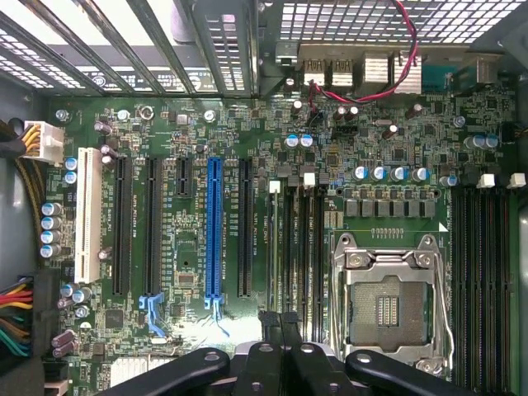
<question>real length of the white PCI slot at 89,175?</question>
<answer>~0.08 m</answer>
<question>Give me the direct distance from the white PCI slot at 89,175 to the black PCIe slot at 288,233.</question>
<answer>~0.13 m</answer>
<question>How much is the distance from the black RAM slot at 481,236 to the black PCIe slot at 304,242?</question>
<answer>~0.12 m</answer>
